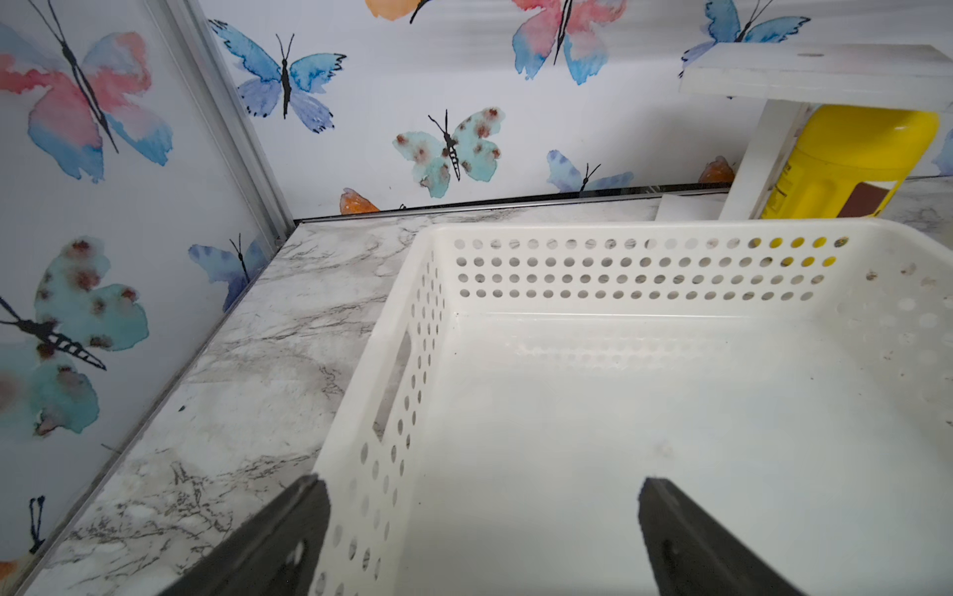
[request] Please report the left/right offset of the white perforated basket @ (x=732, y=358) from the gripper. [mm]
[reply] Just about 188 millimetres to the right.
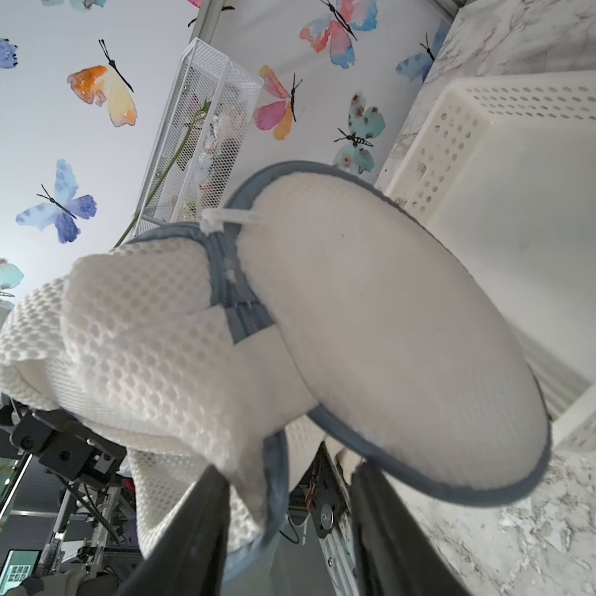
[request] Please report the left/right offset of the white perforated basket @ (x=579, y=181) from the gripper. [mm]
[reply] Just about 288 millimetres to the right.
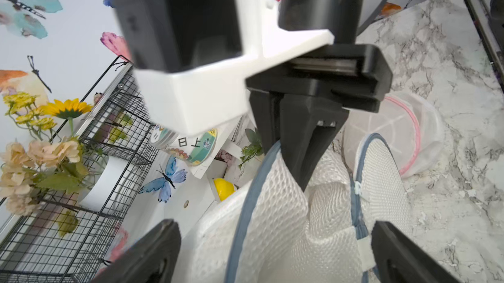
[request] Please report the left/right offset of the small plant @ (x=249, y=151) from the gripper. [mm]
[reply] Just about 56 millimetres to the left.
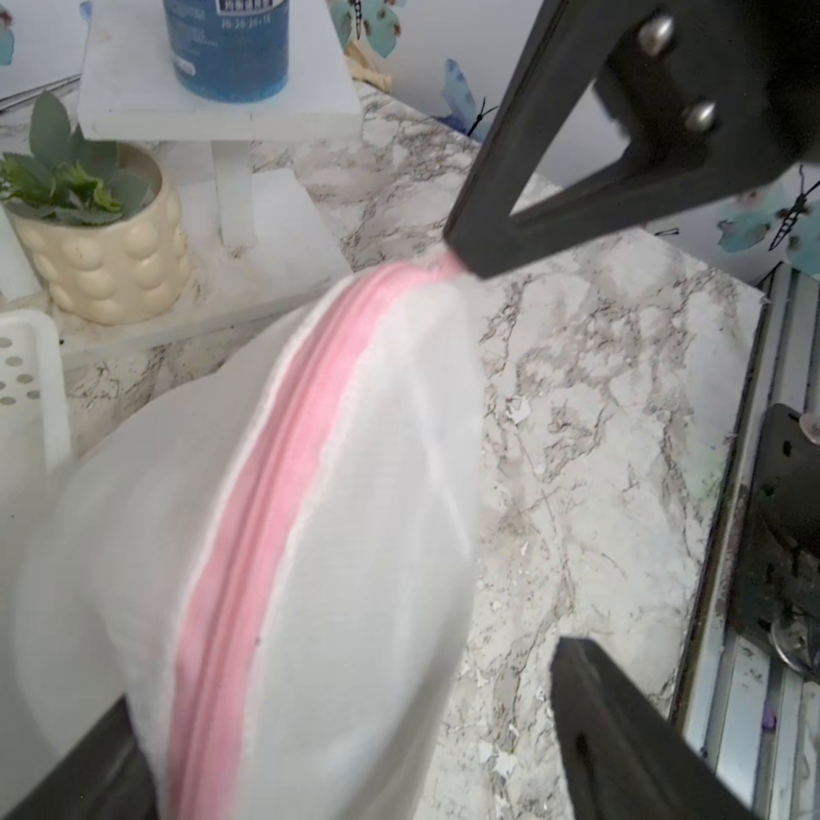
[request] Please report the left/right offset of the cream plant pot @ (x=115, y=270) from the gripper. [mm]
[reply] Just about 167 millimetres to the left.
